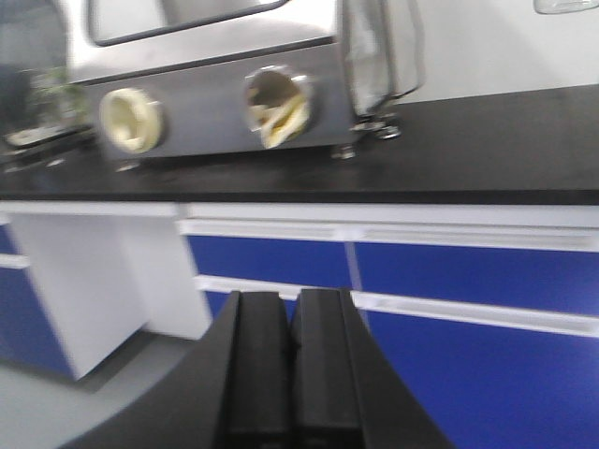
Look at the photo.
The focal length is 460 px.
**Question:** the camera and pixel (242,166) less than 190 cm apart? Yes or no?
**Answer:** yes

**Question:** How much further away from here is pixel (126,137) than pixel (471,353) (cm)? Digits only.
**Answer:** 31.4

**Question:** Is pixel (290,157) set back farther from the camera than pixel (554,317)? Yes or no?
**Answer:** yes

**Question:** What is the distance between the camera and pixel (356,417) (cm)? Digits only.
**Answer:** 7.4

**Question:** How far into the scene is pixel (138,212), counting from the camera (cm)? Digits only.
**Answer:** 104.4

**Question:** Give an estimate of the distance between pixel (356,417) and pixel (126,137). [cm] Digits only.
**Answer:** 114.5

